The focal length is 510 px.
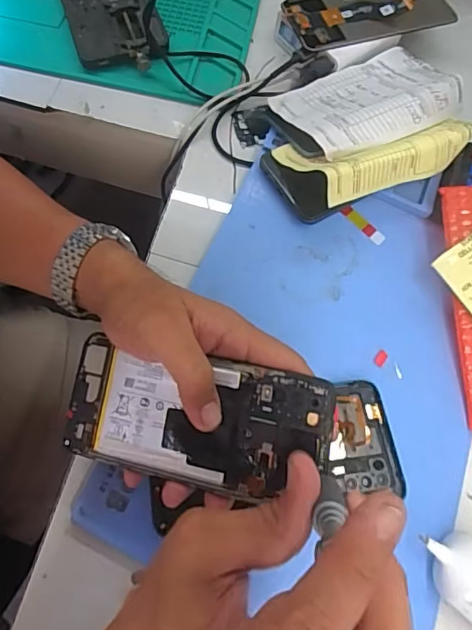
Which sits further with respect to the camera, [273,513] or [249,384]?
[249,384]

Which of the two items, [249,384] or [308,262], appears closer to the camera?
[249,384]

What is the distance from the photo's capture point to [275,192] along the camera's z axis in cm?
41.2

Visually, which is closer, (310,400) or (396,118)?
(310,400)

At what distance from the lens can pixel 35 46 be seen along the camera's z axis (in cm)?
44.5

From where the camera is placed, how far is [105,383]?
33.0 cm

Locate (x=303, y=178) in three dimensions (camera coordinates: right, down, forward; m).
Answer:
(0.053, -0.109, 0.398)

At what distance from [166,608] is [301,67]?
0.42 meters

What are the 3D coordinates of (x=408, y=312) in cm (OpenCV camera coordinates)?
(12.9, -0.6, 40.7)

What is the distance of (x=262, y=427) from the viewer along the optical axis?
0.32 meters

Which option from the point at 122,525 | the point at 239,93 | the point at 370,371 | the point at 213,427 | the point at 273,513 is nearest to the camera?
the point at 273,513

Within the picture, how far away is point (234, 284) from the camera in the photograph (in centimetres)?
40.3

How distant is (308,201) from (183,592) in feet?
0.89

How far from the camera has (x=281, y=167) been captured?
0.40m

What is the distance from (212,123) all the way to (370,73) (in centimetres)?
15.1

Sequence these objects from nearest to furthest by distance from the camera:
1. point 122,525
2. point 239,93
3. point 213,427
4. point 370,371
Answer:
point 213,427, point 122,525, point 370,371, point 239,93

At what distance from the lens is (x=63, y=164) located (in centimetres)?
52.2

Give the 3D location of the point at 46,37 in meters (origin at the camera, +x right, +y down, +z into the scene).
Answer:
(-0.187, -0.274, 0.451)

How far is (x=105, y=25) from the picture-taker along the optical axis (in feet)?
1.47

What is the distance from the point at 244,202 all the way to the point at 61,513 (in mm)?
255

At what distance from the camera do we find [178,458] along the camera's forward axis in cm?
32.0

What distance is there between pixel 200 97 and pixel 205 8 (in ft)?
0.42

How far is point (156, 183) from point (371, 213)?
0.716 ft
